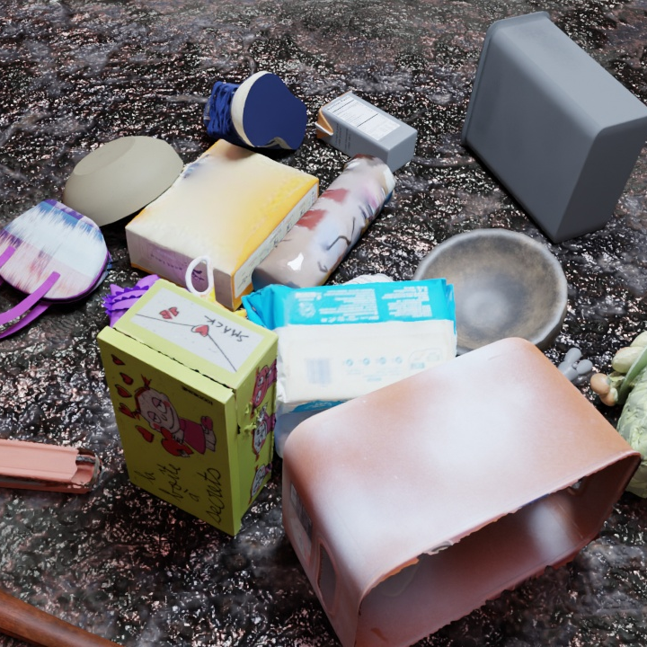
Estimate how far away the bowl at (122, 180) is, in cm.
97.4
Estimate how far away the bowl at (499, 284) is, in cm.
86.9
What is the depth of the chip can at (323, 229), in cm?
96.7
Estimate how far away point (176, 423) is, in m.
0.662
